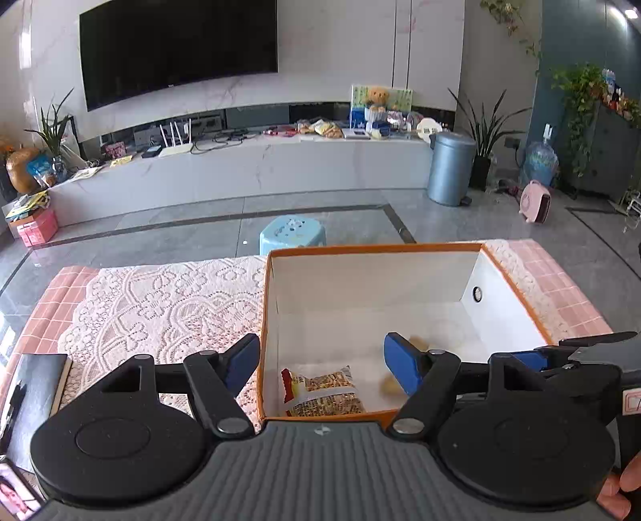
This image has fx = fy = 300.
Distance from point x=206, y=96 to point x=355, y=195, in inches? Just the number.
Answer:
41.3
Is point x=377, y=45 more in the foreground than point x=190, y=51? Answer yes or no.
Answer:
no
Which of point x=160, y=69 and point x=206, y=96 is at the front, depth-wise?
Answer:
point x=160, y=69
I want to know how far point x=488, y=378 is from the camera. (Unit: inches) Just the number.
Answer:
3.3
